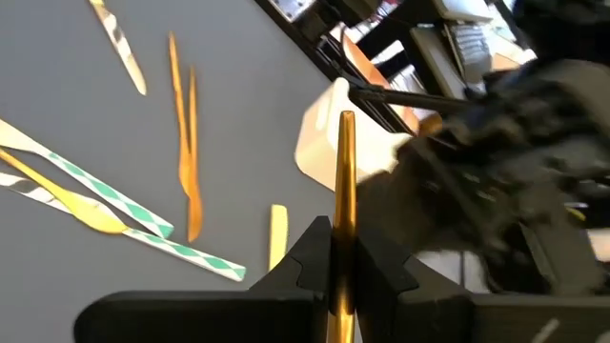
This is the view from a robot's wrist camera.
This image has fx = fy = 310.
If you stretched a string from point column 462, row 50 straight to point column 70, row 246, how long would it be?
(a) 335.9 centimeters (b) 184.5 centimeters (c) 101.3 centimeters
c
Less than 20 centimeters from the camera: is that where point column 357, row 229 is?
(a) No (b) Yes
b
How far from the camera would you say point column 462, row 50 is?
(a) 49.0 centimeters (b) 90.0 centimeters (c) 26.7 centimeters
b
Can you see whether point column 434, row 167 or point column 271, row 231 is farther from the camera?
(a) point column 271, row 231 (b) point column 434, row 167
a
